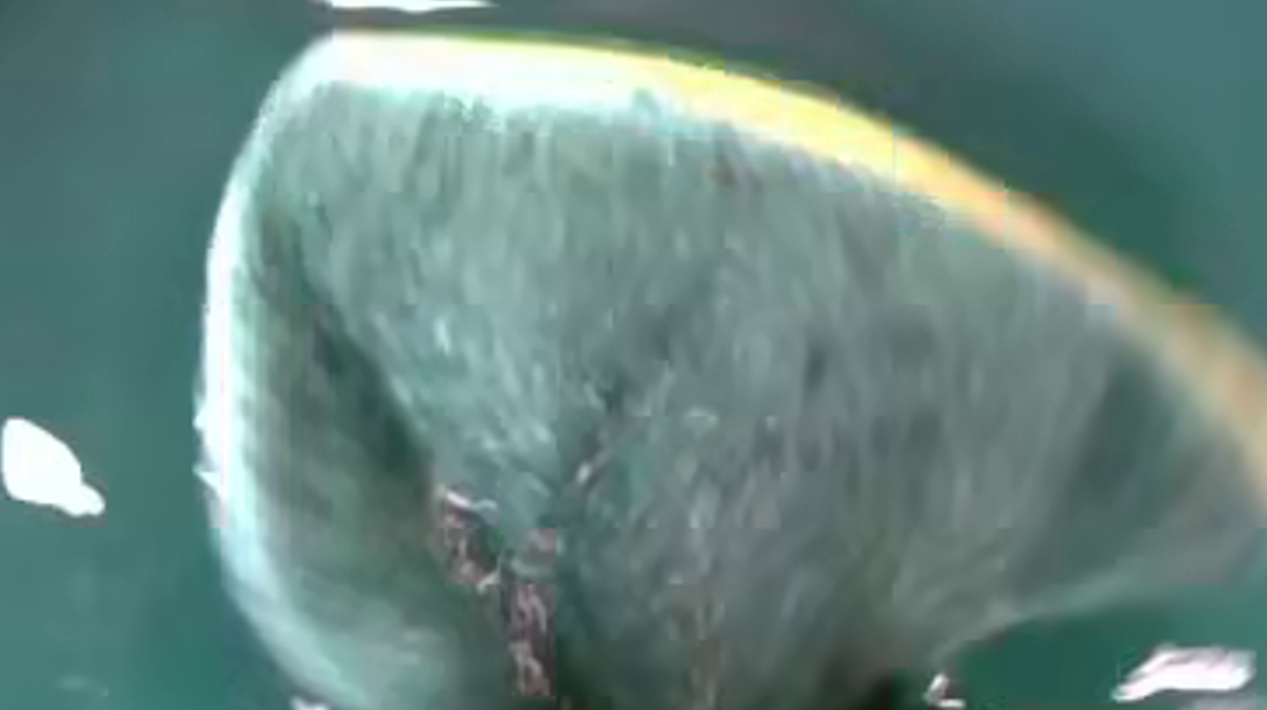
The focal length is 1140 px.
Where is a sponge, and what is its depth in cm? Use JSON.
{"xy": [670, 403], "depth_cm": 8.3}
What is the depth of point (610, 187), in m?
0.084
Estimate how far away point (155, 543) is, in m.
0.089
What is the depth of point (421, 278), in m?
0.084
